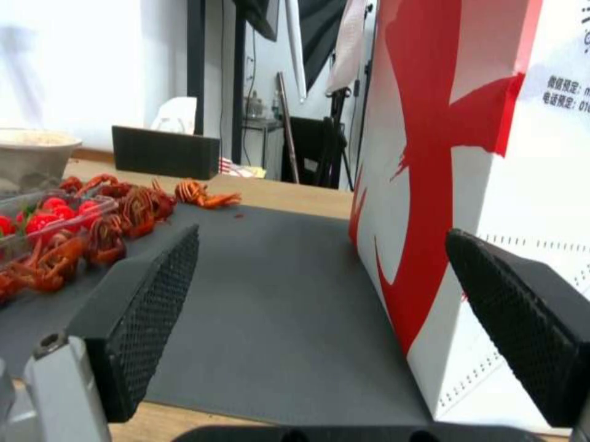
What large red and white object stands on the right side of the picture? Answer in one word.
Box
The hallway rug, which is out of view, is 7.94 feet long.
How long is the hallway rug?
The hallway rug is 7.94 feet long.
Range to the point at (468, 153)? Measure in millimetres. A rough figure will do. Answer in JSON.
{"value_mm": 170}
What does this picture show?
A gripper's two black fingers reach over a table with a dark mat, a large red and white box on the right, and crayfish beside a clear container of small red items on the left.
